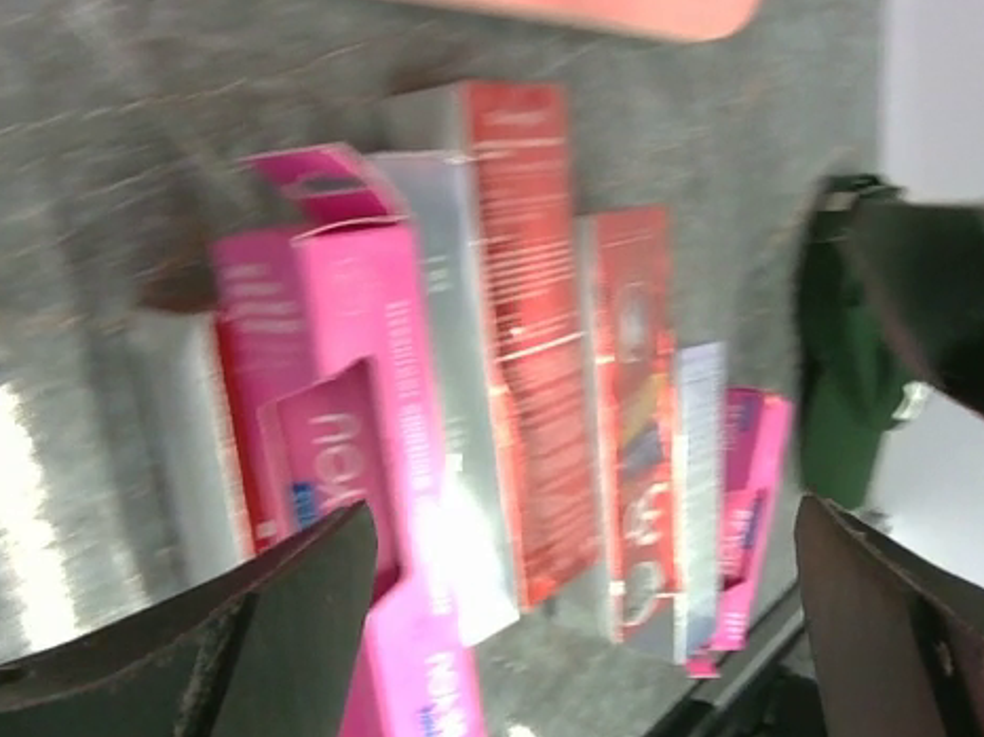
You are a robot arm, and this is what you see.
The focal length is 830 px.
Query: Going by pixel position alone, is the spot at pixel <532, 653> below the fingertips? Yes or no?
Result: yes
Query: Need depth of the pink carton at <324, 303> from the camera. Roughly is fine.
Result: 19 cm
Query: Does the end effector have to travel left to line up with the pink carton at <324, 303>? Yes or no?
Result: yes
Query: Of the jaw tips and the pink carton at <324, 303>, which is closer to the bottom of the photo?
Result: the jaw tips
